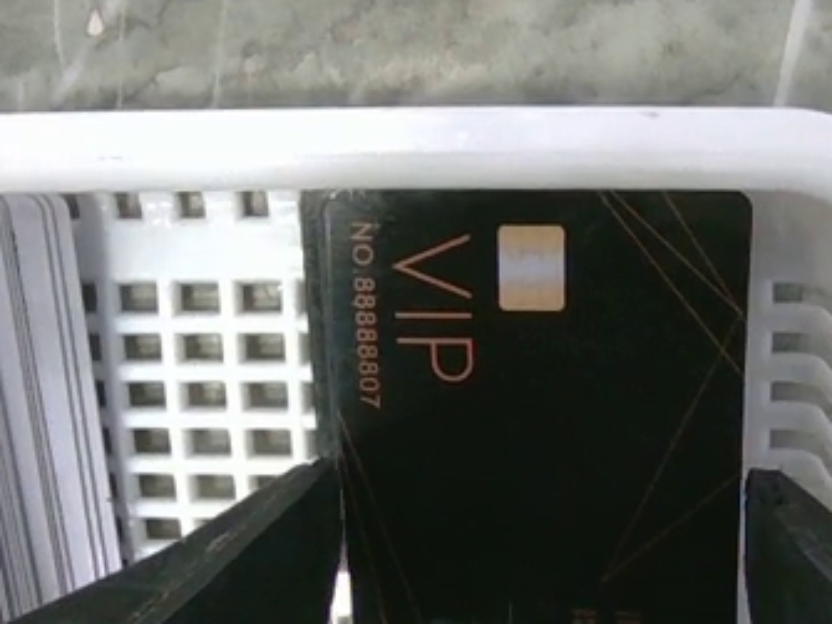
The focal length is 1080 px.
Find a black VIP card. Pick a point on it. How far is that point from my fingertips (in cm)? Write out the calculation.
Where the fingertips would meet: pixel (534, 491), depth ≈ 14.9 cm
Black VIP card: pixel (530, 312), depth ≈ 13.3 cm
Ahead = object depth − fingertip depth = 13.3 − 14.9 = -1.6 cm
Right of the fingertips ≈ 0.0 cm
Down from the fingertips ≈ -2.4 cm
Straight-line distance = √(ahead² + right² + down²) = √((-1.6)² + 0.0² + (-2.4)²) = 2.9 cm
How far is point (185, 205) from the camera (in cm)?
15.5
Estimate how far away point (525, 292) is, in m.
0.132
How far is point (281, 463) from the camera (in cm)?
16.6
